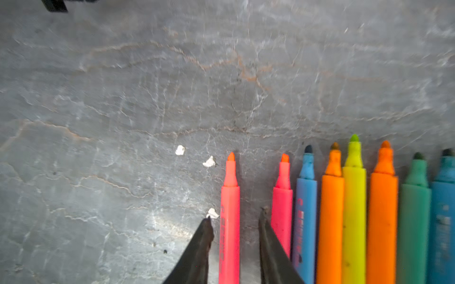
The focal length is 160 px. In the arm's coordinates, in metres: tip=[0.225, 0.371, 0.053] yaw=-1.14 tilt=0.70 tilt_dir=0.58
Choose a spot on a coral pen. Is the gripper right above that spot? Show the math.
Coral pen: pixel (230, 197)
Going straight down, the gripper lands at: (236, 216)
Error right in the picture ≈ -0.005 m
Error up in the picture ≈ 0.013 m
Picture right, in the arm's axes = (cos(yaw), sin(yaw)) = (cos(-1.14), sin(-1.14)) = (0.418, -0.909)
Picture up, in the arm's axes = (-sin(yaw), cos(yaw)) = (0.909, 0.418)
Move = error right × picture right + error up × picture up = -0.005 × (0.418, -0.909) + 0.013 × (0.909, 0.418) = (0.010, 0.010) m
Target = tip + move = (0.225, 0.371) + (0.010, 0.010) = (0.235, 0.381) m
Length of the move = √(0.010² + 0.010²) = 0.014 m
Lined up (within 0.02 m)? 0.014 < 0.02, so yes
